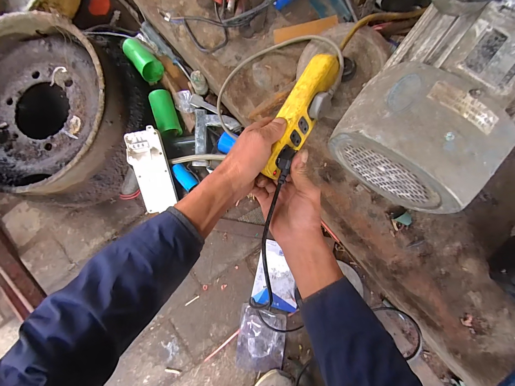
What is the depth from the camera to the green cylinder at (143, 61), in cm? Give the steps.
Opposite edges: (127, 38), (159, 80)
Actual size across the line of sight ~ 13.7 cm
Apparent size = sqrt((159 - 127)**2 + (80 - 38)**2) = 53 px
Focal length ~ 240 px
Distance from the camera = focal length * actual size / apparent size = 240 * 13.7 / 53 = 62.0 cm
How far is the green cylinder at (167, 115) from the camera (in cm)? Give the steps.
Opposite edges: (159, 89), (173, 135)
Actual size across the line of sight ~ 12.3 cm
Apparent size = sqrt((173 - 159)**2 + (135 - 89)**2) = 48 px
Distance from the camera = focal length * actual size / apparent size = 240 * 12.3 / 48 = 61.5 cm
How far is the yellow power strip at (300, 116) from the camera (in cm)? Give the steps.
Opposite edges: (328, 54), (267, 177)
Actual size across the line of sight ~ 19.9 cm
Apparent size = sqrt((328 - 267)**2 + (177 - 54)**2) = 137 px
Distance from the camera = focal length * actual size / apparent size = 240 * 19.9 / 137 = 34.9 cm
